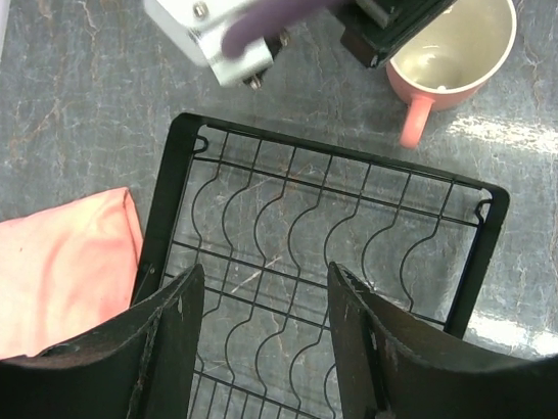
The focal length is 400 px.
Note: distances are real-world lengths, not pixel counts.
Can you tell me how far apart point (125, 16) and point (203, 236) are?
0.868 ft

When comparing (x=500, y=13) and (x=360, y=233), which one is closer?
(x=500, y=13)

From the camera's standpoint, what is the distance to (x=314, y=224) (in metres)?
0.400

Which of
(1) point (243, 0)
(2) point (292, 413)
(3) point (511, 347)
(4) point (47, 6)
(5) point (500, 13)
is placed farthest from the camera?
(4) point (47, 6)

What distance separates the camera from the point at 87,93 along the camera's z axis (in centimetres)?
46.5

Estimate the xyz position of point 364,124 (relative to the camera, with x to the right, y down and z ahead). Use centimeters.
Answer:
(8.1, -8.1, 38.8)

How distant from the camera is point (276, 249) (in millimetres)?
410

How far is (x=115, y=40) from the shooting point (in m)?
0.455

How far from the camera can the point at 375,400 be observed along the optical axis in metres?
0.083

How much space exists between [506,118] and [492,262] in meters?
0.128

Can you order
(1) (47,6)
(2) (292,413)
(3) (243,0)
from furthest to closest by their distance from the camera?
(1) (47,6) → (2) (292,413) → (3) (243,0)

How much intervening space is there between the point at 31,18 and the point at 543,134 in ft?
1.874

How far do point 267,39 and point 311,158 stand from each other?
0.254m

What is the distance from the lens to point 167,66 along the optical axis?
439 mm

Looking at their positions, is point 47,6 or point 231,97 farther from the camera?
point 47,6

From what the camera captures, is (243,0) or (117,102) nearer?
(243,0)

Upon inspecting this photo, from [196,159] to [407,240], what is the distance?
22.0cm

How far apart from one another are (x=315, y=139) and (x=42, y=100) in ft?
1.113

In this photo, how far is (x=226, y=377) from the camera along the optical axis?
1.348 feet

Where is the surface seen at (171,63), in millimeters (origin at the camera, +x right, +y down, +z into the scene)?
(-118, -158, 438)

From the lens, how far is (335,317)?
129 millimetres

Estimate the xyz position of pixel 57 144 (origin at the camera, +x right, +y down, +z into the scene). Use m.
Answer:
(-0.266, -0.078, 0.476)

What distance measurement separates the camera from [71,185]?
47.2 centimetres
